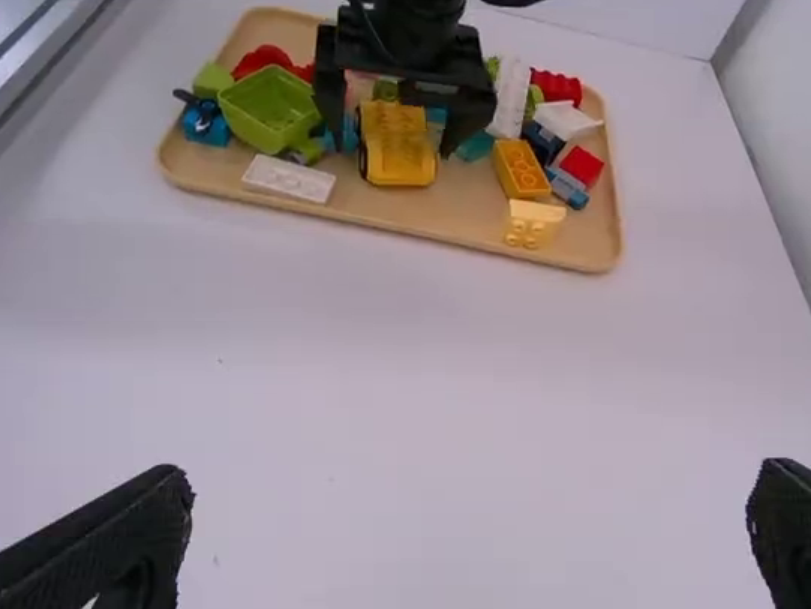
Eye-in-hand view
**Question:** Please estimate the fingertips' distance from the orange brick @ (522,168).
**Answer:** 44.4 centimeters in a straight line.

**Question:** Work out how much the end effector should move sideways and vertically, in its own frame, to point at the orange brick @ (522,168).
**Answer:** You'd move 4.2 centimeters right and 6.5 centimeters down.

